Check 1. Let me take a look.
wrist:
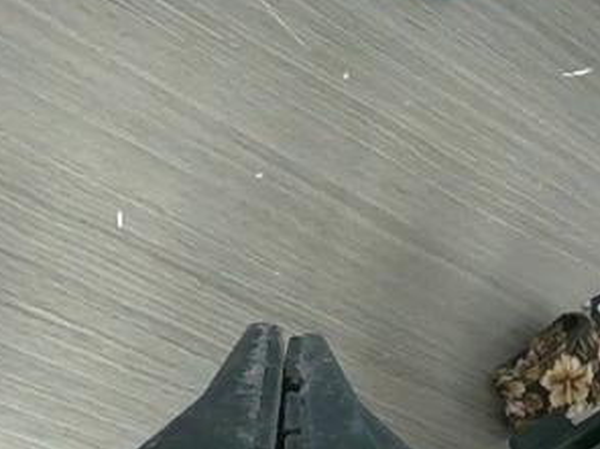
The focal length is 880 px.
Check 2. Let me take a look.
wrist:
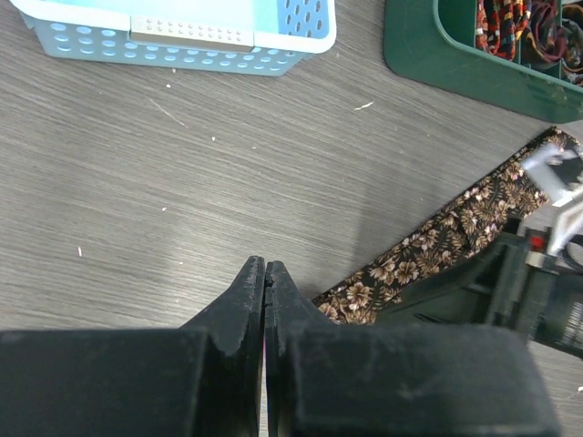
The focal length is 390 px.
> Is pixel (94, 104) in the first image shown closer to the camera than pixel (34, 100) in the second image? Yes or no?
No
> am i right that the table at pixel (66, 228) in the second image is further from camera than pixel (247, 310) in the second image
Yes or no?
Yes
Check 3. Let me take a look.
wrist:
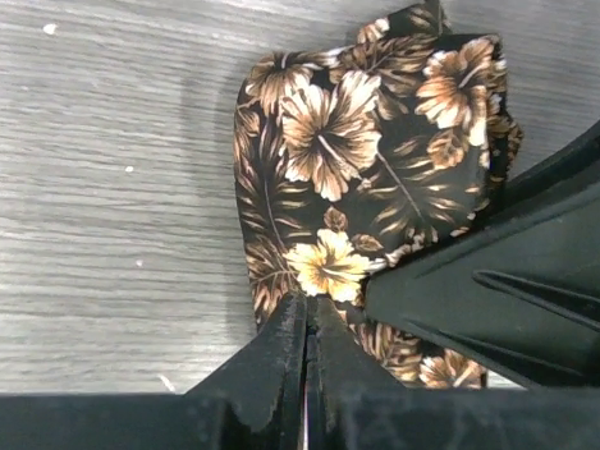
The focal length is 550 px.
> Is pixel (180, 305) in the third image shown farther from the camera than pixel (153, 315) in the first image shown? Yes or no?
No
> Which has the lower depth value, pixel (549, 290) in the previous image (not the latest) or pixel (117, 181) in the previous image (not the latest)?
pixel (549, 290) in the previous image (not the latest)
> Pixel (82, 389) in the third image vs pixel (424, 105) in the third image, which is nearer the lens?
pixel (424, 105) in the third image
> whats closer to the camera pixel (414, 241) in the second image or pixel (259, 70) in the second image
pixel (259, 70) in the second image
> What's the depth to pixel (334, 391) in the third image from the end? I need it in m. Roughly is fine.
0.11
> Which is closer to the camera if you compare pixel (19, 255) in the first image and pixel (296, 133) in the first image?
pixel (19, 255) in the first image
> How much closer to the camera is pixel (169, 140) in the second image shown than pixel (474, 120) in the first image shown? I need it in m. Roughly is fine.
0.15
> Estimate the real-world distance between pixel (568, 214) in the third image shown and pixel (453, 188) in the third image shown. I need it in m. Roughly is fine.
0.03
